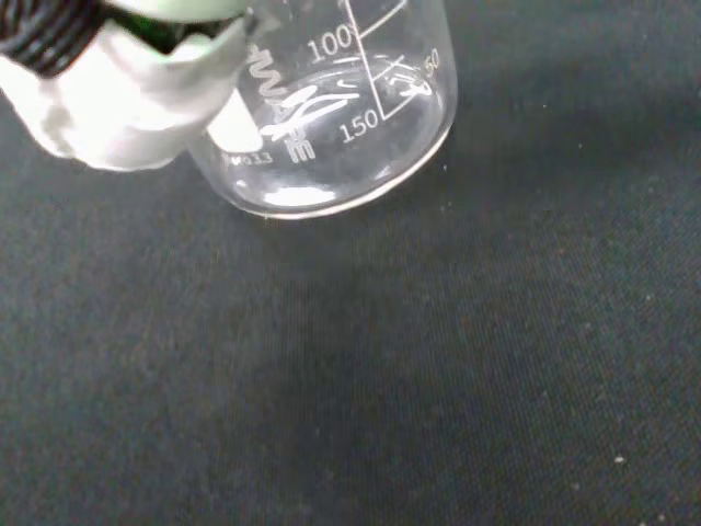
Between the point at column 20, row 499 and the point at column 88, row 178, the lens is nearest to the point at column 20, row 499.
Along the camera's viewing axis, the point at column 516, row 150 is 0.146 m out.
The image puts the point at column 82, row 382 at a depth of 0.130 m.
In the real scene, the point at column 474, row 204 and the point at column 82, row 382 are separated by 0.085 m, point to point.
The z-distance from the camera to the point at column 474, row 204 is 0.137 m.
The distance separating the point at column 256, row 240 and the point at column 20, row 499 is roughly 0.065 m.
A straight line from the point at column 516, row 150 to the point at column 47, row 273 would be 0.109 m long.
